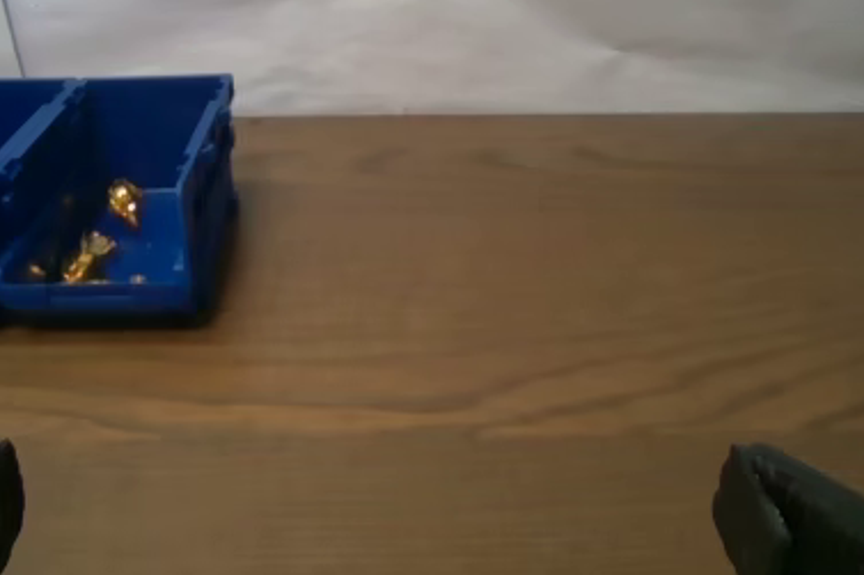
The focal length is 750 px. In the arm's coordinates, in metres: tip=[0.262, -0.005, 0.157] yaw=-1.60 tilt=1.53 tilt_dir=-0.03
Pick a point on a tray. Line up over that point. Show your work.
Tray: at (186, 188)
Spot straight below the gripper: below the picture
Error right in the picture ≈ -0.095 m
Error up in the picture ≈ 0.242 m
Picture right, in the arm's axes = (cos(yaw), sin(yaw)) = (cos(-1.60), sin(-1.60)) = (-0.029, -1.000)
Picture up, in the arm's axes = (-sin(yaw), cos(yaw)) = (1.000, -0.029)
Move = error right × picture right + error up × picture up = -0.095 × (-0.029, -1.000) + 0.242 × (1.000, -0.029) = (0.245, 0.088) m
Goal = tip + move = (0.262, -0.005) + (0.245, 0.088) = (0.507, 0.083) m
Distance to move = √(0.245² + 0.088²) = 0.260 m
Lined up before moving (within 0.02 m)? 0.260 ≥ 0.02, so no
